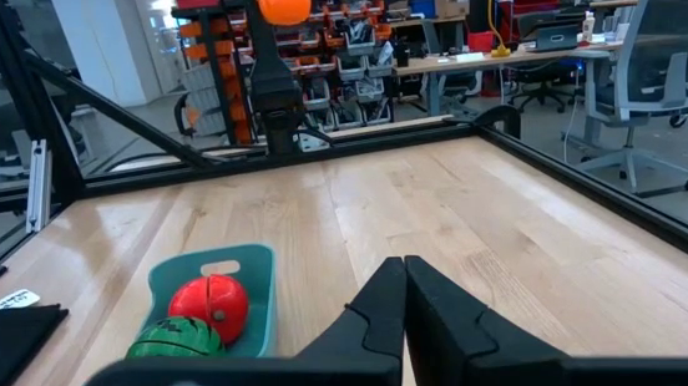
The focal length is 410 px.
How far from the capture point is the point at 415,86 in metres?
2.874

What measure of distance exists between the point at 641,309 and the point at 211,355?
318 millimetres

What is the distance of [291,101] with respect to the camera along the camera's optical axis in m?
0.675

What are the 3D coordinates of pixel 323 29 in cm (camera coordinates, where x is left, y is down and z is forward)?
(10.3, -84.2, 209.2)

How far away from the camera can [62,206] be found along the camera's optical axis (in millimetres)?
675

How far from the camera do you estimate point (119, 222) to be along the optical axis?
1.917 ft

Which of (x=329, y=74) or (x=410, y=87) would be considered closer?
(x=329, y=74)

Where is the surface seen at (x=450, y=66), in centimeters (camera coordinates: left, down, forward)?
(-57.9, -68.4, 216.7)

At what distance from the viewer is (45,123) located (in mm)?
635

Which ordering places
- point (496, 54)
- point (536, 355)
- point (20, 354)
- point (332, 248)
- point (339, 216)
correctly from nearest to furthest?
point (536, 355) < point (20, 354) < point (332, 248) < point (339, 216) < point (496, 54)

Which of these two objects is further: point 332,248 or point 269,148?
point 269,148

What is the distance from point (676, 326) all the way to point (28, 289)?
0.606 m

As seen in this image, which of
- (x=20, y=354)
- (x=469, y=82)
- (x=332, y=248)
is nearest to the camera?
(x=20, y=354)

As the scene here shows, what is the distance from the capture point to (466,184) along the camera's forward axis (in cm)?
54.9

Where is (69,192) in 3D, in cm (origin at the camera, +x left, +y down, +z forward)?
(45.3, -0.1, 67.9)

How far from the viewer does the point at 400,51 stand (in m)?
2.250

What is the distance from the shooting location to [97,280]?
0.443m

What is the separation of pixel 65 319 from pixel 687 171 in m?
2.711

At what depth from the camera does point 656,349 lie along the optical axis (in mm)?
260

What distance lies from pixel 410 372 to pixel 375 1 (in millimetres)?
2134

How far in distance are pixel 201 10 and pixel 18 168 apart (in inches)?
65.59

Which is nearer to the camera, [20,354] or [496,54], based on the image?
[20,354]

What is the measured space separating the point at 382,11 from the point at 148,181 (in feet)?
5.738
